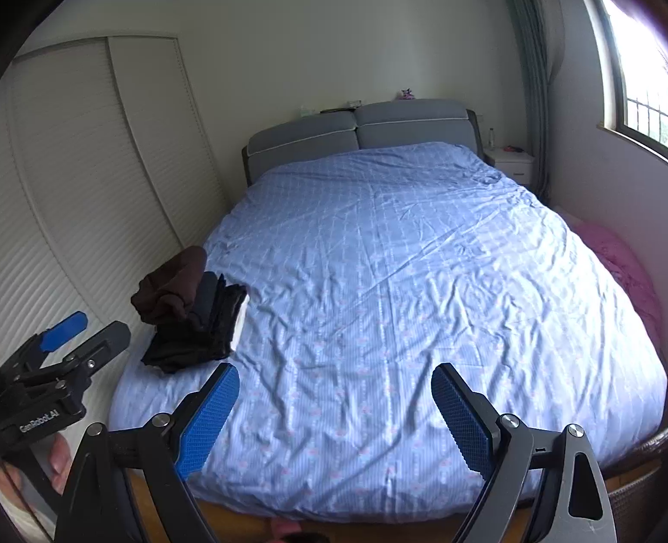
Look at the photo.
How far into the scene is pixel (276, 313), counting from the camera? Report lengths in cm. 67.7 centimeters
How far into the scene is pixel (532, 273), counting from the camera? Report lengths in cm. 57.9 centimeters
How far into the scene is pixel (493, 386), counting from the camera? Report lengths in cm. 39.4 centimeters
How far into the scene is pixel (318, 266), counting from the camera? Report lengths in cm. 80.2 centimeters
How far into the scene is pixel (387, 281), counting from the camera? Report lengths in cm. 68.3 centimeters
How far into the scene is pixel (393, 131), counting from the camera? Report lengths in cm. 162.5 centimeters
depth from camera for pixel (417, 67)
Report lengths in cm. 156.4 centimeters
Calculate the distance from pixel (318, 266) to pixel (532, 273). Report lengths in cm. 63.9 centimeters
